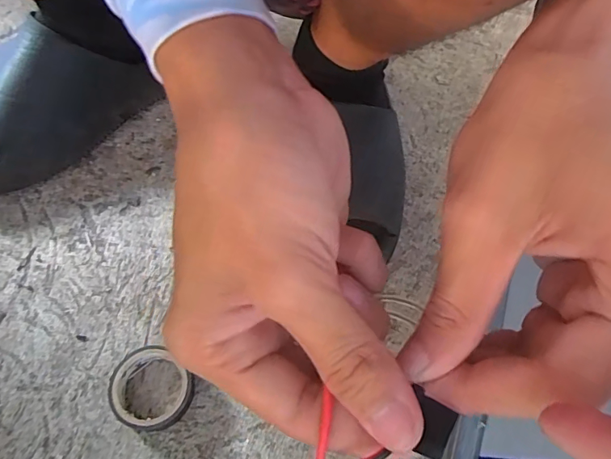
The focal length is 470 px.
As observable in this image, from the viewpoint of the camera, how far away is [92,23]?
1.236ft

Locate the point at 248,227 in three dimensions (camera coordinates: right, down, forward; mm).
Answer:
(-15, -1, 127)

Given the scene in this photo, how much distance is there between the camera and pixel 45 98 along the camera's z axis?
380 mm

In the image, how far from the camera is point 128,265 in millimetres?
371

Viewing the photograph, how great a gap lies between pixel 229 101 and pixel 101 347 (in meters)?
0.27

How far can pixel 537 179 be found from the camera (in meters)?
0.12

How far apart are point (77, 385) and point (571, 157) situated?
1.084 ft

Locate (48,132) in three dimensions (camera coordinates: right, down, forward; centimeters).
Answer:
(-20.9, -7.9, 38.4)

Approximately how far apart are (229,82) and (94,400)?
27.3cm

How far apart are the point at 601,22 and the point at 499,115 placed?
0.161ft

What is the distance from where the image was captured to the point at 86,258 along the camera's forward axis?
0.37 meters

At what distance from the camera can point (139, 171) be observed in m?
0.41

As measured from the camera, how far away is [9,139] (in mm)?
372

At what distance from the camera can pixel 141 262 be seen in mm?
373

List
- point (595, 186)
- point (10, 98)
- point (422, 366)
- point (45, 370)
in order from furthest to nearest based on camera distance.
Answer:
point (10, 98), point (45, 370), point (422, 366), point (595, 186)

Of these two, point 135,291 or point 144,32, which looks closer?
point 144,32

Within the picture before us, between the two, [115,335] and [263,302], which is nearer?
[263,302]

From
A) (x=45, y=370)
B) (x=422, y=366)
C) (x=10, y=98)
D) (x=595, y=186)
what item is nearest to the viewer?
(x=595, y=186)

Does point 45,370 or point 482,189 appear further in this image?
point 45,370

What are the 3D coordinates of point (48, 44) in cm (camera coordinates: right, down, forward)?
(-20.5, -14.8, 37.4)

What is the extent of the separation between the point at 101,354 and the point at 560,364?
0.31 metres

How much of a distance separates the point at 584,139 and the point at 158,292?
0.31 meters

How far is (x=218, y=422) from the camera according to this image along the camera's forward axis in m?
0.32
